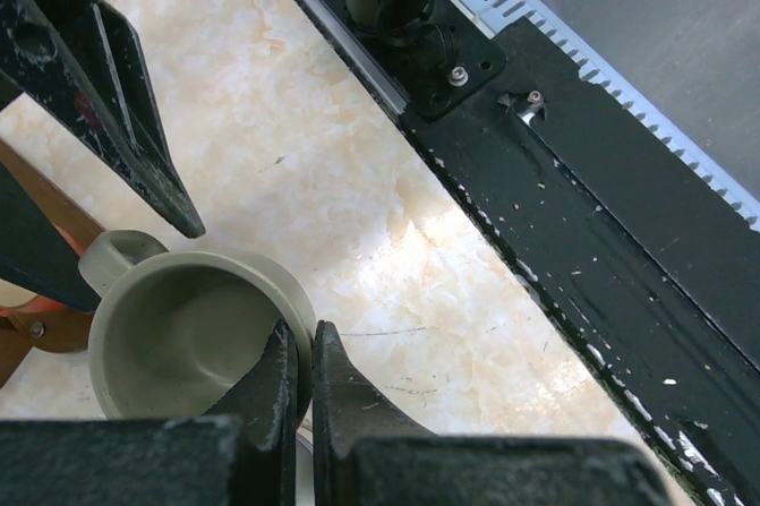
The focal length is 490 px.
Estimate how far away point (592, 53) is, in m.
0.330
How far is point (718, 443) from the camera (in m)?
0.264
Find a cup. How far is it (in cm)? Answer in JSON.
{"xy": [191, 308], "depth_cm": 16.5}
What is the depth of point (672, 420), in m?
0.272
